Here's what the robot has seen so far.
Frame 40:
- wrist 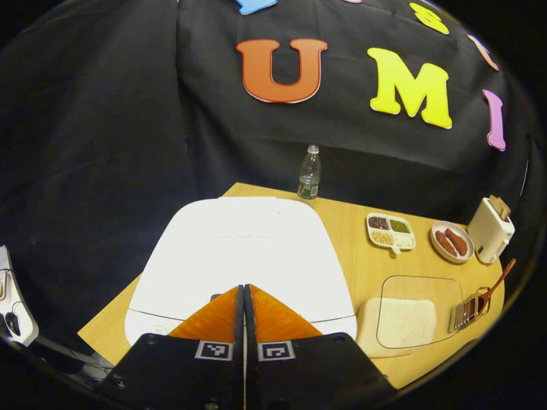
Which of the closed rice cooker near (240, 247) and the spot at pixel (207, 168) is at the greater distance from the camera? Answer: spot at pixel (207, 168)
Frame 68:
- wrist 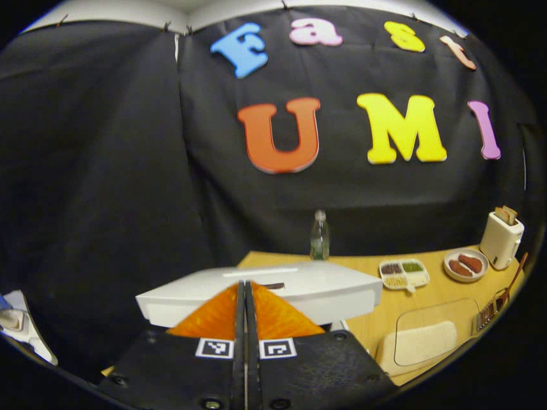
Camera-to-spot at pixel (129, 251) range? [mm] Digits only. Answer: 581
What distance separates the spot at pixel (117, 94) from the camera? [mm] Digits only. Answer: 490
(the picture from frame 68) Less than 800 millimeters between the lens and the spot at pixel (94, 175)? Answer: yes
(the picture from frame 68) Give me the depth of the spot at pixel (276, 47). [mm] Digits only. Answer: 623
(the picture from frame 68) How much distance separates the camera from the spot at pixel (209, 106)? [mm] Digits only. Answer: 727
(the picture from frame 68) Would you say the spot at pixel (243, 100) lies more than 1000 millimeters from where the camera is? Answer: no
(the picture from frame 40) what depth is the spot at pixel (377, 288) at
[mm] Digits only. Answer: 351
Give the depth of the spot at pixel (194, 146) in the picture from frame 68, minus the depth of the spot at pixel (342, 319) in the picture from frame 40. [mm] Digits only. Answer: 614
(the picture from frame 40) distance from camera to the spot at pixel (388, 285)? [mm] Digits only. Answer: 353
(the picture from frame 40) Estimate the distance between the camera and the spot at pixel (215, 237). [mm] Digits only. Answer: 259
